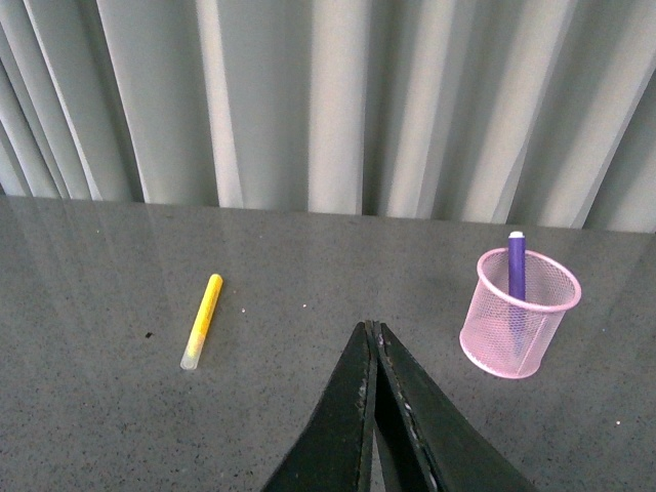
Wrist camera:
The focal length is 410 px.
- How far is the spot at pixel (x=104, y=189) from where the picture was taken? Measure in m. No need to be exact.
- About 0.65 m.
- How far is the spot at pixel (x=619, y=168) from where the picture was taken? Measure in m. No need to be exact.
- About 0.63 m.
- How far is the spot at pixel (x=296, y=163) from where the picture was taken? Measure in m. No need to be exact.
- About 0.65 m.
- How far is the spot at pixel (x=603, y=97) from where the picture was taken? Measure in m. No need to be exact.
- About 0.55 m.
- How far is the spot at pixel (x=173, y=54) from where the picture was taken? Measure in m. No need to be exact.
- About 0.55 m.
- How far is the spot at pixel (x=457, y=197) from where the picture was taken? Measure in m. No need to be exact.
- About 0.68 m.
